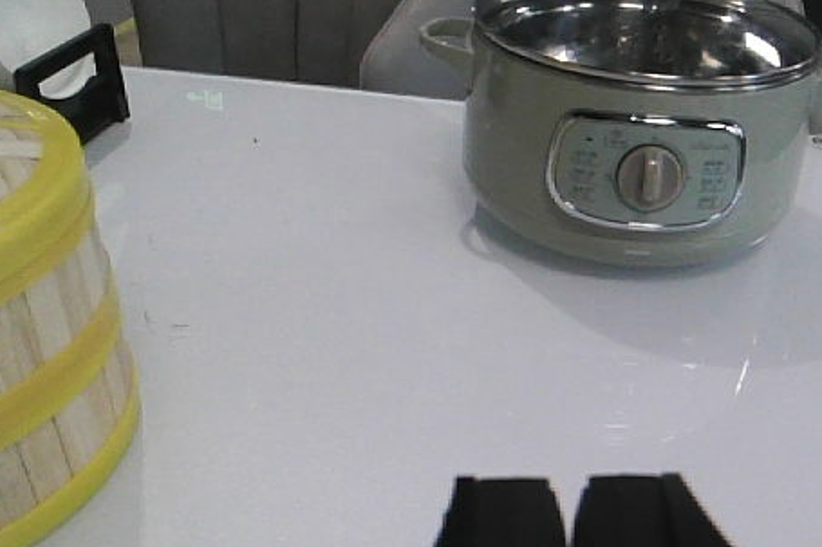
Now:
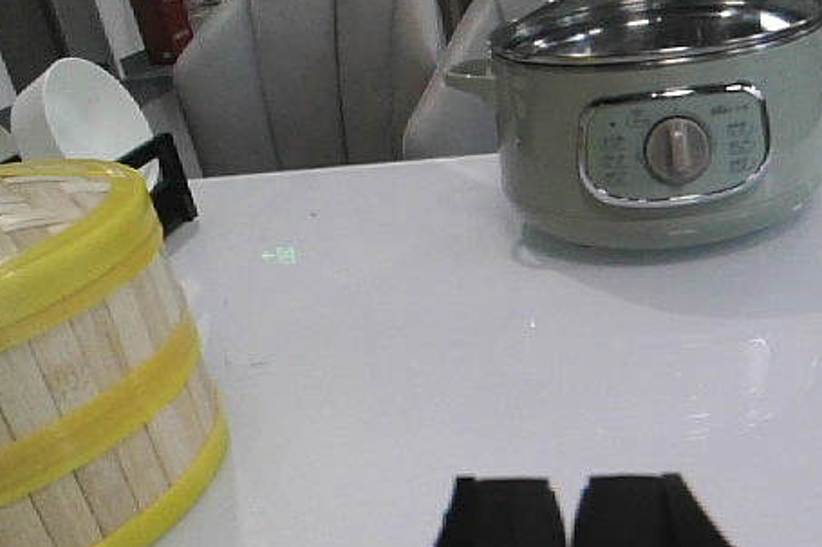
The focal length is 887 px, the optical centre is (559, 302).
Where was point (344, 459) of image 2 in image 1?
[260, 463]
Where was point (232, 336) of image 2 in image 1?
[154, 284]
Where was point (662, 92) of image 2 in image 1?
[644, 118]
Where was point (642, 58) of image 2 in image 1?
[629, 79]
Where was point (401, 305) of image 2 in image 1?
[340, 279]
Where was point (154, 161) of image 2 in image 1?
[89, 55]
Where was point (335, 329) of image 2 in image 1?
[266, 296]
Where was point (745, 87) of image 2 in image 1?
[728, 126]
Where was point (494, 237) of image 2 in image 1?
[445, 210]
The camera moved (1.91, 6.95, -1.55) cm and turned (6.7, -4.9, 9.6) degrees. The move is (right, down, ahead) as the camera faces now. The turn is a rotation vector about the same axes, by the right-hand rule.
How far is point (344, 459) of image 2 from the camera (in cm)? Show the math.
In image 1: (260, 463)
Lens distortion: small
With the camera's turn undone = (260, 463) rotated by (-6.7, 4.9, -9.6) degrees = (374, 610)
Shift in y = 610 - 459 = 151 px
Pixels from centre = 610 - 302 = 308 px
Depth = (focal length * move down - pixels from centre * move ahead) / shift = (887 * 6.95 - 308 * (-1.55)) / 151 = (6164.65 - (-477.4)) / 151 = 6642.05 / 151 = 44.0 cm
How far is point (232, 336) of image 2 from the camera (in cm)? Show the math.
In image 1: (154, 284)
Lens distortion: small
With the camera's turn undone = (154, 284) rotated by (-6.7, 4.9, -9.6) degrees = (250, 446)
Shift in y = 446 - 336 = 110 px
Pixels from centre = 446 - 302 = 144 px
Depth = (focal length * move down - pixels from centre * move ahead) / shift = (887 * 6.95 - 144 * (-1.55)) / 110 = (6164.65 - (-223.2)) / 110 = 6387.85 / 110 = 58.1 cm
